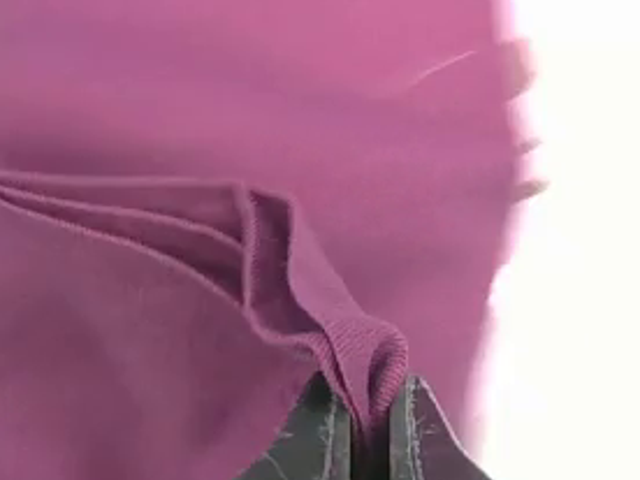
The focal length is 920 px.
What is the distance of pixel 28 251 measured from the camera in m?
0.23

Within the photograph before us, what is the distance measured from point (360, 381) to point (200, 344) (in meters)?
0.10

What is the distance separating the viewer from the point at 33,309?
23.1cm

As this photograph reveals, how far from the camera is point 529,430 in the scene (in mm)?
276

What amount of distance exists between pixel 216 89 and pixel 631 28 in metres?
0.14

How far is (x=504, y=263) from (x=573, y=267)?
0.03m

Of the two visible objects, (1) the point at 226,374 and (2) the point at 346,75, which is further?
(2) the point at 346,75

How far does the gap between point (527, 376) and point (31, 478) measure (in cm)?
14.6

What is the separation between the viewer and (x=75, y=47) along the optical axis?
24.6 cm

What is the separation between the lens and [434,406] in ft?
0.41

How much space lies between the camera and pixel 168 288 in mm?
224

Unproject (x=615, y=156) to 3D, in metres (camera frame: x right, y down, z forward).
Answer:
(0.095, -0.027, 0.289)

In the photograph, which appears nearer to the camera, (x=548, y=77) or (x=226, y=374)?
(x=226, y=374)

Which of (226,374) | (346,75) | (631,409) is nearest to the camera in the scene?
(226,374)

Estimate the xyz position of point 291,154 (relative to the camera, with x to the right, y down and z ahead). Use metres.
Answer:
(-0.007, -0.022, 0.243)

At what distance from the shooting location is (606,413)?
0.28 m

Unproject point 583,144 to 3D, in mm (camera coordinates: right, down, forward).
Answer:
(84, -30, 288)

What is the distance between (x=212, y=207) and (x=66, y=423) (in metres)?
0.06

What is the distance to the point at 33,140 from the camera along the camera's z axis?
23.6 centimetres

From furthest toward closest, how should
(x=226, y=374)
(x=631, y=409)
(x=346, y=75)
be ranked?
(x=631, y=409) → (x=346, y=75) → (x=226, y=374)

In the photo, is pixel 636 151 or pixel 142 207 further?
pixel 636 151

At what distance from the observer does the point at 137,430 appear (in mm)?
224

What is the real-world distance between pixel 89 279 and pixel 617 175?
166 mm
